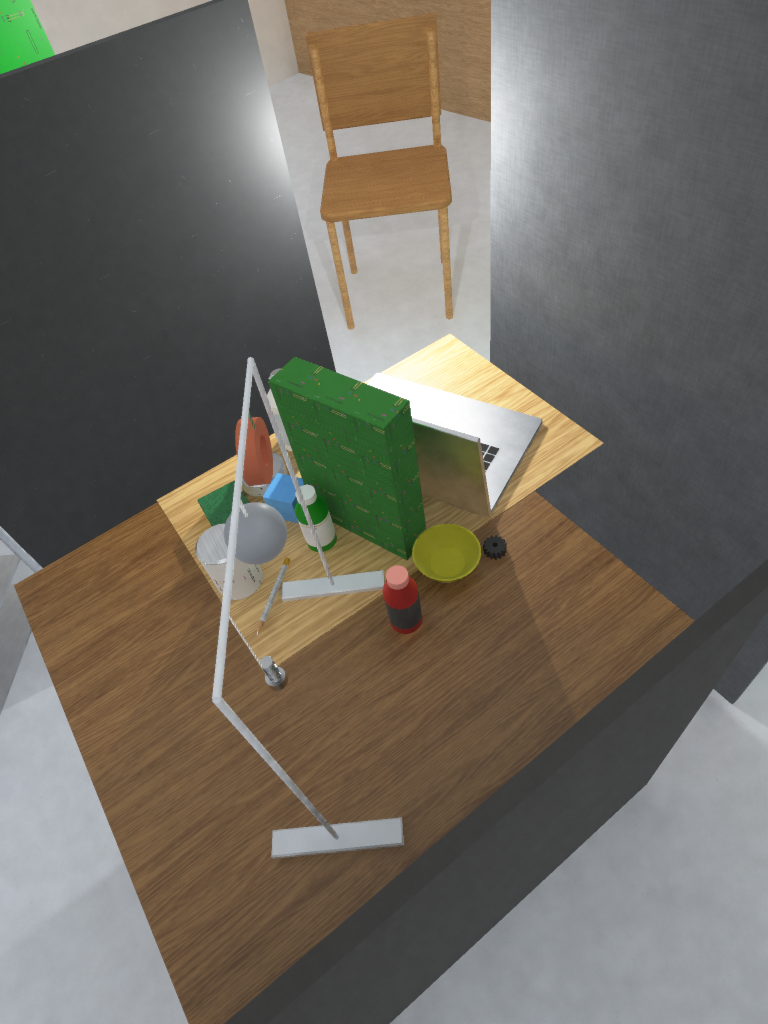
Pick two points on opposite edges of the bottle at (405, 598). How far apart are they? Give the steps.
True span ≈ 4.6 cm
Edge pixels: (385, 603), (418, 595)
Apparent span = √((418 − 385)² + (603 − 595)²) = 34 px
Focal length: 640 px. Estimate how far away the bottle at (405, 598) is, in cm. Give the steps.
Distance = focal length × true span ÷ apparent span = 640 × 4.6 ÷ 34 = 86.6 cm
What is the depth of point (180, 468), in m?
1.487
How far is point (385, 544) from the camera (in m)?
1.023
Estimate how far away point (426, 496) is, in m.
1.090
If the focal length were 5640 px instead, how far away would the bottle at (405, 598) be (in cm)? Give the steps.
Distance = focal length × true span ÷ apparent span = 5640 × 4.6 ÷ 34 = 763.1 cm
